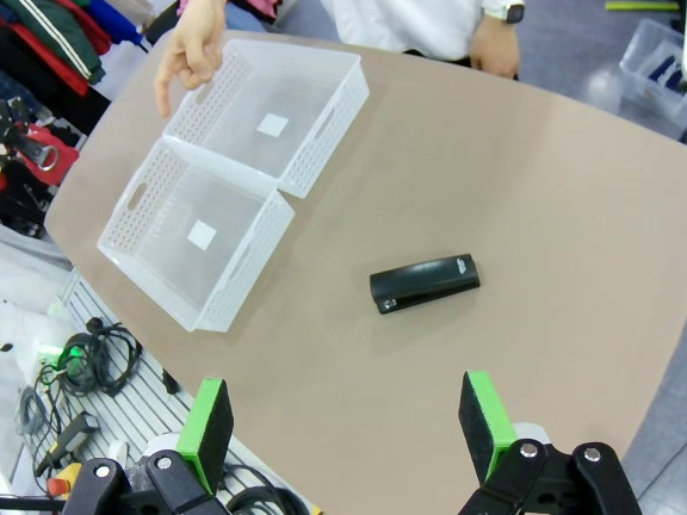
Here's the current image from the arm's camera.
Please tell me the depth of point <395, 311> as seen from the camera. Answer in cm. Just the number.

49.4

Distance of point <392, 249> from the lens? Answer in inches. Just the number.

20.5

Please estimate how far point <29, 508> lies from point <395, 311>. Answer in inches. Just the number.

28.6

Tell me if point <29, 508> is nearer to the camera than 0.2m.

nope

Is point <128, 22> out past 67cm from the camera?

yep

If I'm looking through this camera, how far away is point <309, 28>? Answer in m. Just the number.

2.162

